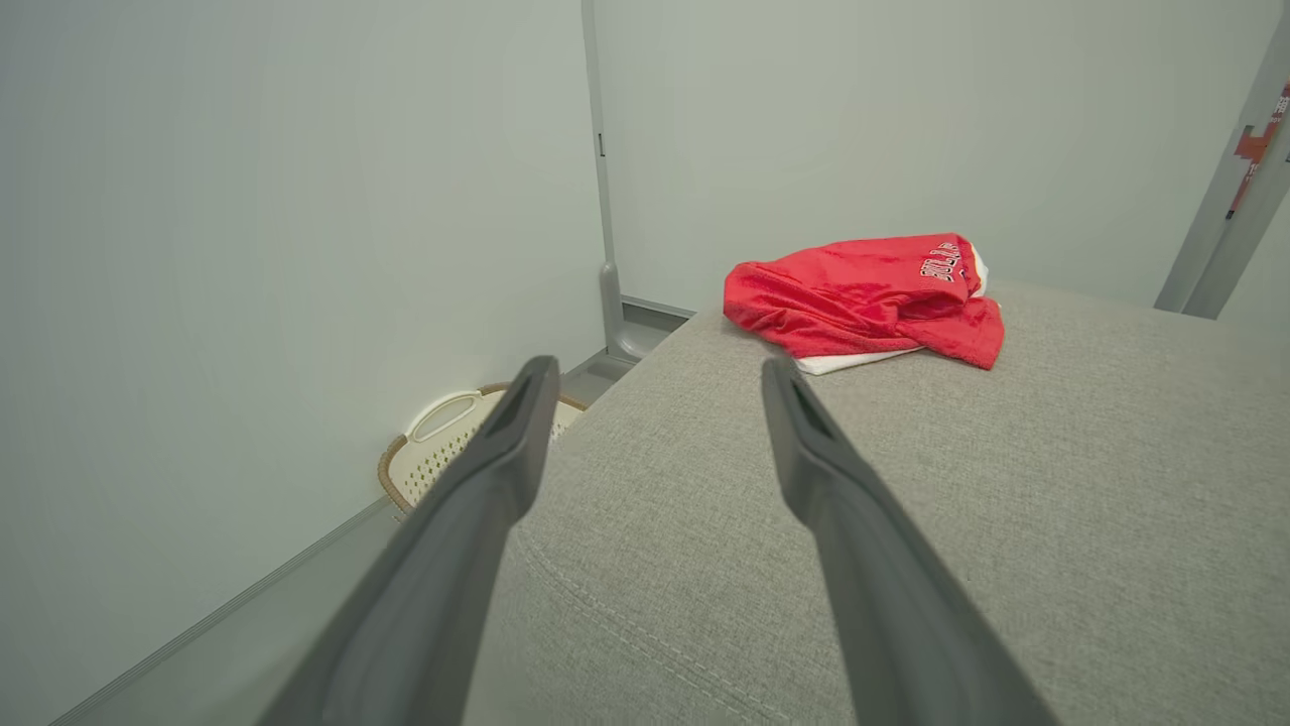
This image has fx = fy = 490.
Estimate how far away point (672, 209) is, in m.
0.992
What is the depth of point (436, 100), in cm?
56.4
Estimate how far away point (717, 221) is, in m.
0.954
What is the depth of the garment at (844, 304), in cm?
40.0
